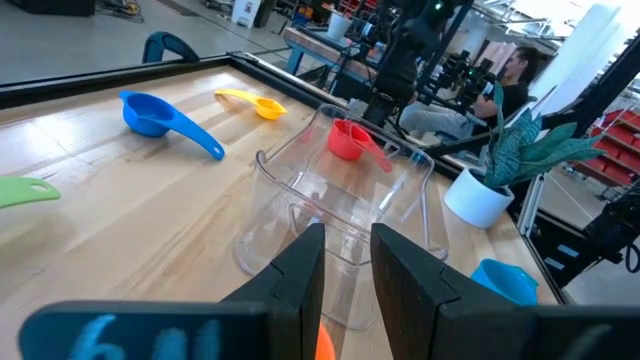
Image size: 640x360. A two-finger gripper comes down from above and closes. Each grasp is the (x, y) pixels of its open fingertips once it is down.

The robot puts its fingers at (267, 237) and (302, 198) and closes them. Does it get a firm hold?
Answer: Yes

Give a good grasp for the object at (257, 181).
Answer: [[233, 184], [330, 241]]

